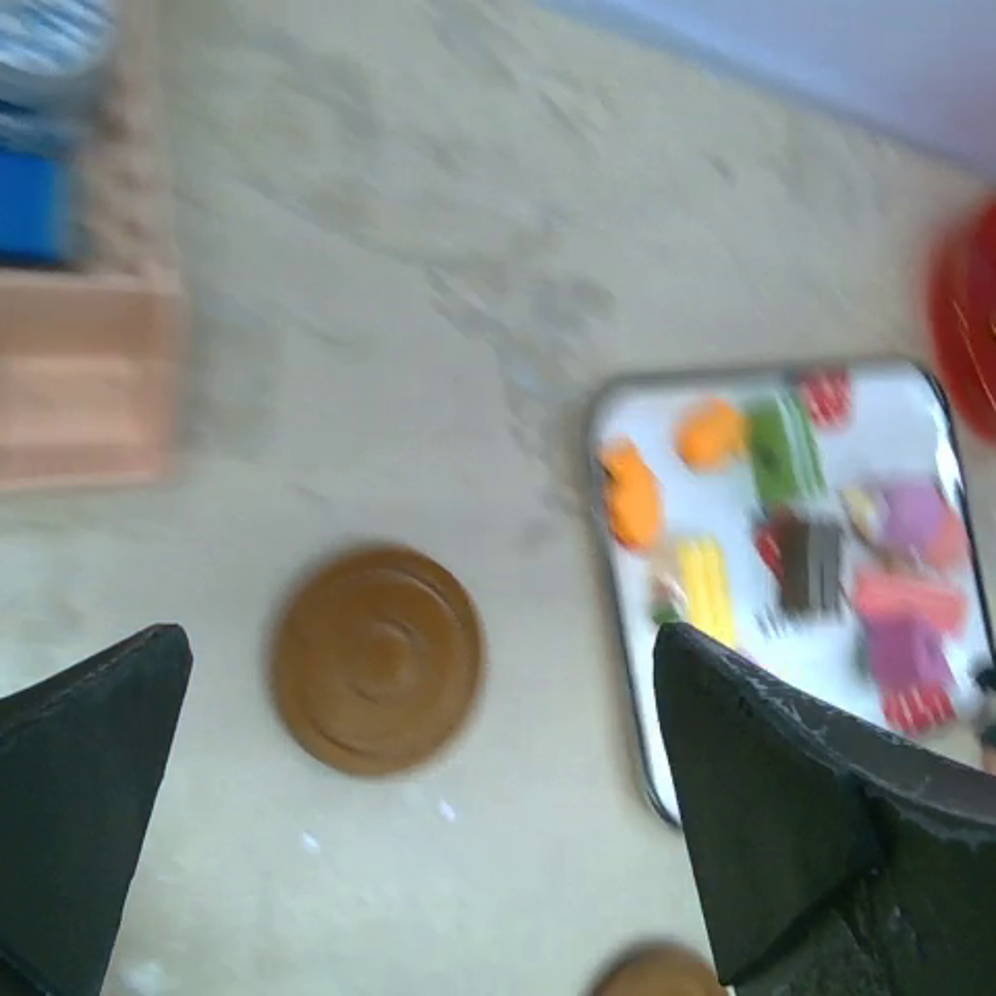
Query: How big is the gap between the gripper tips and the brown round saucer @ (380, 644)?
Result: about 25.0 centimeters
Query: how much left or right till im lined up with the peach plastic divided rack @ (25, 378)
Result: 17.4 centimeters left
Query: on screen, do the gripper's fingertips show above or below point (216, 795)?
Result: above
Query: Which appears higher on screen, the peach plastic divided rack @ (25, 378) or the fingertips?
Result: the peach plastic divided rack @ (25, 378)
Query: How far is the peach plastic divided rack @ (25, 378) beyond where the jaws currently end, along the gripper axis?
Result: about 18.5 centimeters
